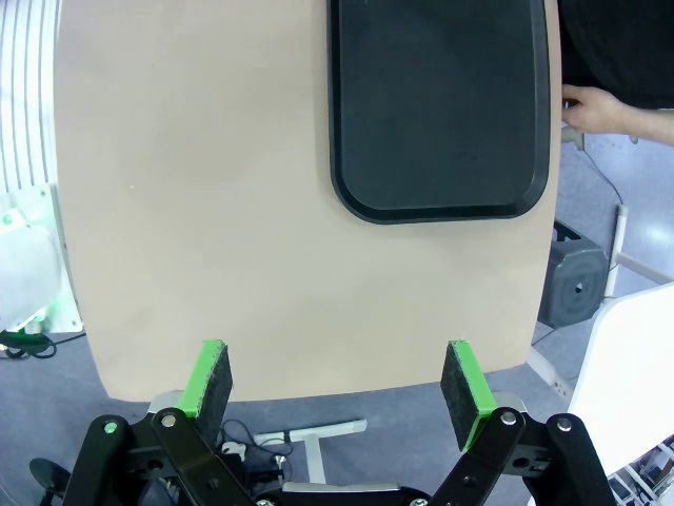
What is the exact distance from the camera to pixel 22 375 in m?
1.31

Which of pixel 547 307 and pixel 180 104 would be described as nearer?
pixel 180 104

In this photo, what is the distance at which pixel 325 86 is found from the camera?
355 millimetres

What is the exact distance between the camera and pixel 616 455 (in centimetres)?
72.5

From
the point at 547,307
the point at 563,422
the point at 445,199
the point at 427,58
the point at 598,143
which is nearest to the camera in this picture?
the point at 563,422

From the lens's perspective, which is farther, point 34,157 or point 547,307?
point 547,307

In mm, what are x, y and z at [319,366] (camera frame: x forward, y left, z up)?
(457, 23, -127)

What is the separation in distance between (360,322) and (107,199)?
320 millimetres

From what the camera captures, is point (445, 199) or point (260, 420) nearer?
point (445, 199)

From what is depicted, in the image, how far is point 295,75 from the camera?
1.136ft

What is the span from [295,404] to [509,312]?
1.27 metres

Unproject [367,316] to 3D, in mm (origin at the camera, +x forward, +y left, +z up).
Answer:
(445, -34, -63)

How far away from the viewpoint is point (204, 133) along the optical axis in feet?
1.15

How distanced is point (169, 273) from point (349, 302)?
0.21 meters

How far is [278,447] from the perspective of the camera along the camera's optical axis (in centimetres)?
160.5

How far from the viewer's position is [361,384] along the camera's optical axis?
18.76 inches

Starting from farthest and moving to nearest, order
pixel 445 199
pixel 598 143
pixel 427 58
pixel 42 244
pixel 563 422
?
pixel 598 143 → pixel 42 244 → pixel 445 199 → pixel 427 58 → pixel 563 422

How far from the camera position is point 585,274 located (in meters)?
1.07

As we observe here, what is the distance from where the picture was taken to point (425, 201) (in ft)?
1.33

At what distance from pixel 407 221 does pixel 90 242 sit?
1.165 feet

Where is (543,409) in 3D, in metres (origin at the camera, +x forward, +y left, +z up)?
(1.815, -1.156, -0.825)

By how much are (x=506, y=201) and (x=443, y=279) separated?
0.398ft

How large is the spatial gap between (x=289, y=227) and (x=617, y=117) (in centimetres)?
48.4
